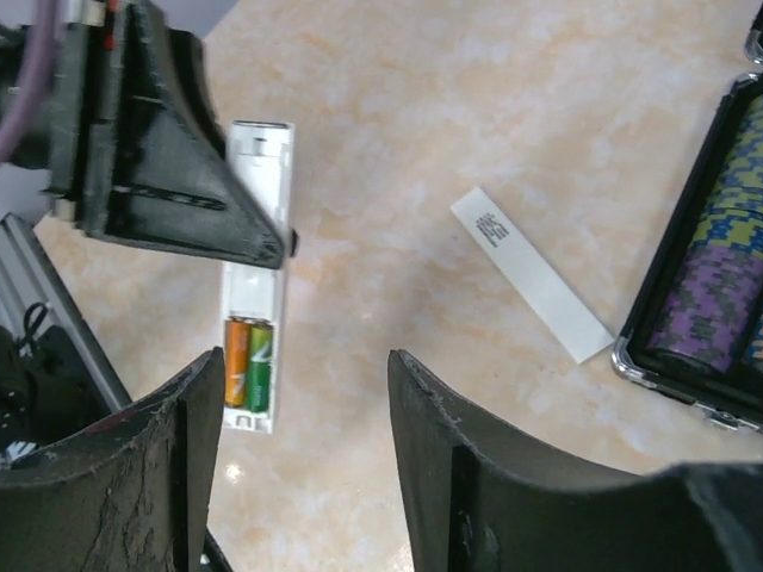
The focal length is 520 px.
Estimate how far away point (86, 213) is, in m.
0.219
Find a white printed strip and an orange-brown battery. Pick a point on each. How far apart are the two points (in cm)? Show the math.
White printed strip: at (574, 324), depth ≈ 34.4 cm
Orange-brown battery: at (236, 328), depth ≈ 24.9 cm
Offset across the image ≈ 21.1 cm
Depth offset = 34.4 − 24.9 = 9.5 cm
Distance = √(offset across the image² + depth offset²) = √(21.1² + 9.5²) = 23.1 cm
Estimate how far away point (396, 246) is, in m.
0.419
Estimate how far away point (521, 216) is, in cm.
38.5
